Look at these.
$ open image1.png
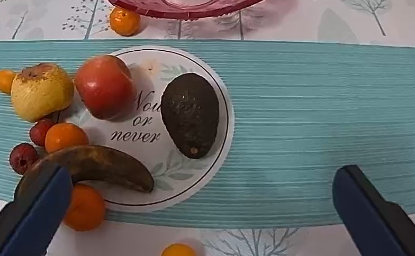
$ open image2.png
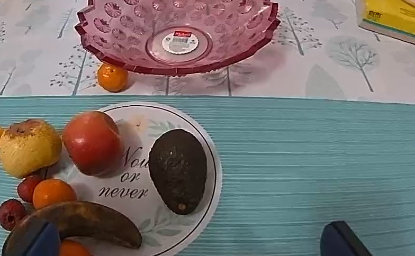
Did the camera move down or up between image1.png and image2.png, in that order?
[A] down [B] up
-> [B]
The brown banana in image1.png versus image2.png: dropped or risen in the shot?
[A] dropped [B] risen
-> [B]
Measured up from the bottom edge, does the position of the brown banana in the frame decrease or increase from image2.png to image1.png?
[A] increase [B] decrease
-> [A]
